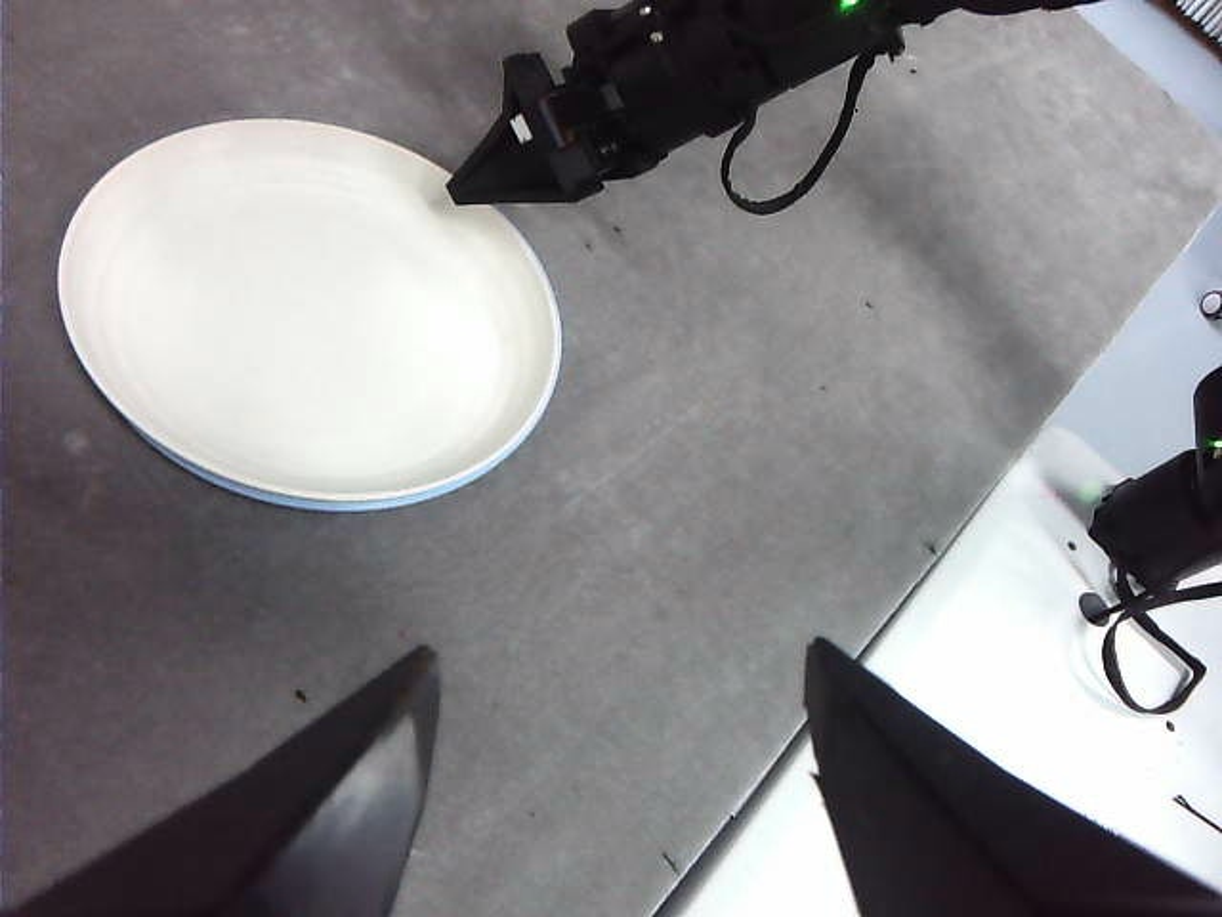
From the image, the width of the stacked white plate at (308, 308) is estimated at 21.4 cm.
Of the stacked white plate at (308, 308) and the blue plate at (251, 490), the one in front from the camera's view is the blue plate.
